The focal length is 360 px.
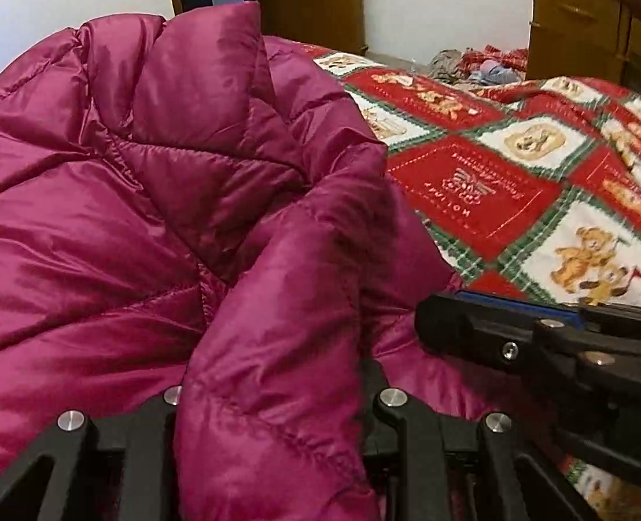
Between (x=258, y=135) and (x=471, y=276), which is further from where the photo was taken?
(x=471, y=276)

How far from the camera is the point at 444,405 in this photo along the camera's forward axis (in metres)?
0.112

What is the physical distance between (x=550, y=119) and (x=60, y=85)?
1.146 feet

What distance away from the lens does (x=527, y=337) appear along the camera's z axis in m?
0.086

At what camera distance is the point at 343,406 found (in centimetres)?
7.3

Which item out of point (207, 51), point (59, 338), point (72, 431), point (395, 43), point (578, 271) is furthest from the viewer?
point (395, 43)

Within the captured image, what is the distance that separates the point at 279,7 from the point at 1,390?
263.7 cm

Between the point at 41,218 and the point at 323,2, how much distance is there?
2.256 meters

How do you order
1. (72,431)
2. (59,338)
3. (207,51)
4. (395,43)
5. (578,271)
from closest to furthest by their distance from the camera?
(72,431)
(59,338)
(207,51)
(578,271)
(395,43)

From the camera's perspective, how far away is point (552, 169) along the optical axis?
0.686 feet

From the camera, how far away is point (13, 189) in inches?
4.07

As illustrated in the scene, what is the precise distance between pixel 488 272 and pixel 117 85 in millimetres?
190

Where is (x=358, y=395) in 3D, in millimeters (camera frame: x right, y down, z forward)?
(9, 32, 79)

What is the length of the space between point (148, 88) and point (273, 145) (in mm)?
58

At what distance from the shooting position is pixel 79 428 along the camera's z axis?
2.33 inches

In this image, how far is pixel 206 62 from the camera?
0.117 m

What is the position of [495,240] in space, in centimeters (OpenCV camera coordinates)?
(9.5, -0.9, 17.6)

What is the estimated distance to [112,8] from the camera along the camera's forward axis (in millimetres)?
1316

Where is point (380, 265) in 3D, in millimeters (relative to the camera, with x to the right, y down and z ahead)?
(24, 2, 138)

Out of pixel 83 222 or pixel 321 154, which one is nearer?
pixel 83 222

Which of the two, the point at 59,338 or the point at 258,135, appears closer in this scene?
the point at 59,338

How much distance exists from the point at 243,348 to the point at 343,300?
0.032 m

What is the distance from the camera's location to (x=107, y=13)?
1313 mm
